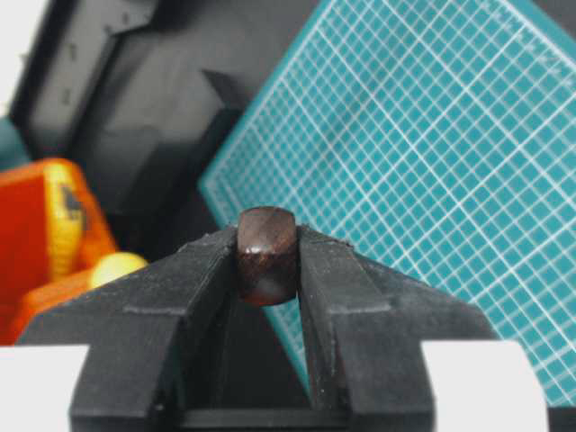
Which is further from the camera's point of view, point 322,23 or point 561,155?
point 322,23

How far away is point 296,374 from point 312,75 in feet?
0.788

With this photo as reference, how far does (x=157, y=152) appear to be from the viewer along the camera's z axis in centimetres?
54.6

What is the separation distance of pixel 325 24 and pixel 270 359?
276 mm

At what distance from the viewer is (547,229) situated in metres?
0.321

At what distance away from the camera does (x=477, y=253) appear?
351 millimetres

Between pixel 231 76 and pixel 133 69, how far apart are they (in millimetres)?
177

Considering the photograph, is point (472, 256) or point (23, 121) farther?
point (23, 121)

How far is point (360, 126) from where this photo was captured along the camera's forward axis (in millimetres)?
417

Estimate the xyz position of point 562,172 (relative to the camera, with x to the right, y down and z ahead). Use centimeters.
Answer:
(15.8, -2.2, 31.6)

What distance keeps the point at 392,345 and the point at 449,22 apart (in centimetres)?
34.0

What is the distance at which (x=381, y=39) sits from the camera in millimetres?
406

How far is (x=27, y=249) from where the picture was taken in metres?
0.442

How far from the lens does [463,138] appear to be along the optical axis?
14.17 inches

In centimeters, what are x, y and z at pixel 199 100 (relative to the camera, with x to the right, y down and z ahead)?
(-7.0, -10.0, 51.3)

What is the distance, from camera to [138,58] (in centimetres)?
64.1

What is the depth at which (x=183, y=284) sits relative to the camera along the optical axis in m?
0.098

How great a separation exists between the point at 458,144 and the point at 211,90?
232 millimetres

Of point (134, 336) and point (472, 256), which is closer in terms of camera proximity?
point (134, 336)

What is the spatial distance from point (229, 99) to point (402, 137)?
18.0 cm

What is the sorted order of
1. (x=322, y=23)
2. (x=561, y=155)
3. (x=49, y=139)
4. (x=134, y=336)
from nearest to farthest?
(x=134, y=336)
(x=561, y=155)
(x=322, y=23)
(x=49, y=139)

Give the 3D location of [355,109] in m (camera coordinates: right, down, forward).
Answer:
(0.058, -0.076, 0.421)

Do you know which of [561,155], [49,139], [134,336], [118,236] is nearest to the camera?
[134,336]
